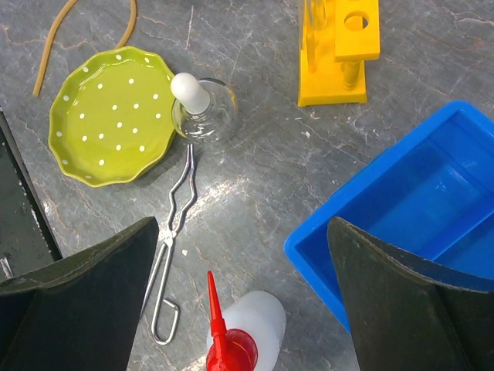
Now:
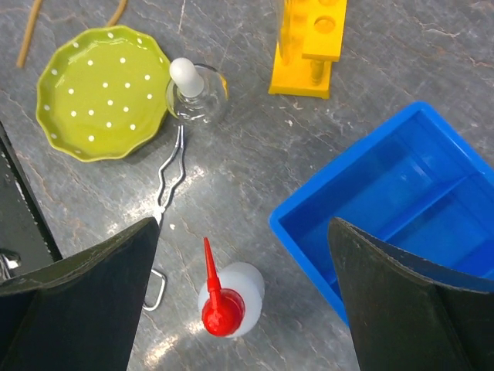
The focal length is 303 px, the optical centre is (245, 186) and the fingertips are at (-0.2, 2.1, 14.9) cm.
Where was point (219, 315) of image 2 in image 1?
[224, 365]
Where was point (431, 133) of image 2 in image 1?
[473, 136]
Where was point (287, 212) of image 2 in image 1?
[305, 237]
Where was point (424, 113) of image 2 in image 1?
[464, 113]
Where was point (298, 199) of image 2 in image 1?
[319, 219]
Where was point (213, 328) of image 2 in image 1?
out of view
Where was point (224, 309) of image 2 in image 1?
[229, 358]
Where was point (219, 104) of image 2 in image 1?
[229, 119]
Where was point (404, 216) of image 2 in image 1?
[447, 235]
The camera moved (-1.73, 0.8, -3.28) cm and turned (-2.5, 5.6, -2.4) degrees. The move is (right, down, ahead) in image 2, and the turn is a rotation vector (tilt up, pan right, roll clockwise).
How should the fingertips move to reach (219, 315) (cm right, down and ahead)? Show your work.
In image 1: (224, 365)
Lens distortion: small
Without the rotation = (224, 365) rotated by (2.5, -5.6, 2.4) degrees = (188, 348)
Shift in y = 348 - 315 = 33 px
Pixels from centre = 348 - 186 = 162 px
Depth = (focal length * move down - pixels from centre * move ahead) / shift = (303 * 0.8 - 162 * (-3.28)) / 33 = (242.4 - (-531.36)) / 33 = 773.76 / 33 = 23.4 cm
Right of the camera = (x - centre x) * depth / focal length = (219 - 245) * 23.4 / 303 = -2.0 cm
Down from the camera = (y - centre y) * depth / focal length = (315 - 186) * 23.4 / 303 = 10.0 cm
From the fingertips = (right, down, depth) - fingertips = (-2.0, 10.0, 23.4) - (-0.2, 2.1, 14.9) = (-1.8, 7.9, 8.5) cm
Between the fingers? no
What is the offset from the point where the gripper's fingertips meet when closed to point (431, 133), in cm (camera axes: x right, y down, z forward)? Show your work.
In image 1: (473, 136)
Lens distortion: small
Without the rotation = (473, 136) rotated by (2.5, -5.6, 2.4) degrees = (433, 134)
Shift in x = 433 - 431 = 2 px, too small to triangulate
Depth by eye ≈ 30.4 cm
Right of the camera ≈ 18.8 cm
Down from the camera ≈ -5.4 cm
From the fingertips = (right, down, depth) - fingertips = (18.8, -5.4, 30.4) - (-0.2, 2.1, 14.9) = (19.0, -7.5, 15.5) cm
Between the fingers? no
